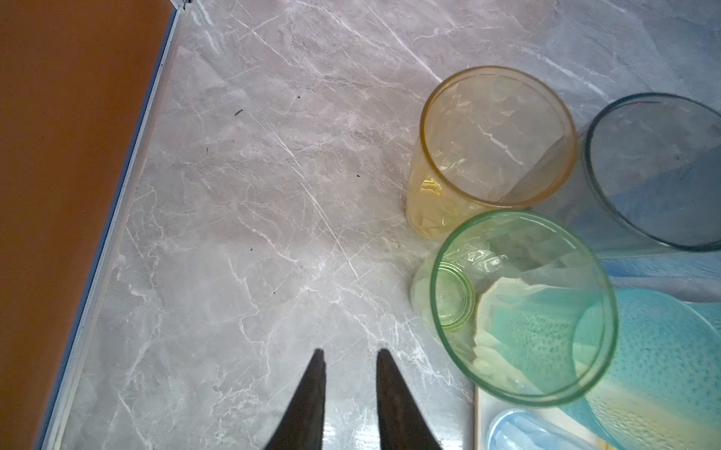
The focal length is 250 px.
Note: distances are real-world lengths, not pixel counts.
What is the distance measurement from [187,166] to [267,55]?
17.4 centimetres

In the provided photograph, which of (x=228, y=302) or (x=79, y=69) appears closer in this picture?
(x=228, y=302)

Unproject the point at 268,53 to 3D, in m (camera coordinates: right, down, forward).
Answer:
(-0.112, -0.211, 0.341)

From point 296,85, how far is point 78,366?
1.229 feet

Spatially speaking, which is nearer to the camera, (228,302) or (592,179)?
(592,179)

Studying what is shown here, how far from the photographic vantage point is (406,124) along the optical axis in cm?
30.2

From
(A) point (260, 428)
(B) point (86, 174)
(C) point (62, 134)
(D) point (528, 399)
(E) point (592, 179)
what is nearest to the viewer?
(D) point (528, 399)

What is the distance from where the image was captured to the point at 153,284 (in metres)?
0.274

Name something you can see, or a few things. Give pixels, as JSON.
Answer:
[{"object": "green glass", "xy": [523, 308]}]

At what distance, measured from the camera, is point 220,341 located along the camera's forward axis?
0.256 m

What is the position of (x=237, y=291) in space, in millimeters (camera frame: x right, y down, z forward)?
(-120, 70, 267)

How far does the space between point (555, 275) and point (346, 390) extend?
196mm

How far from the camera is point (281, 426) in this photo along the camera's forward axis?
0.204 ft

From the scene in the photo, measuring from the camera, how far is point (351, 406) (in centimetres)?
23.5

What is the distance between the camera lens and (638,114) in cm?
14.5

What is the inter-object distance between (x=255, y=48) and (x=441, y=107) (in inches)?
12.01

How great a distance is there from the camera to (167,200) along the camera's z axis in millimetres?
297

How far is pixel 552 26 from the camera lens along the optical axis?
32.5cm
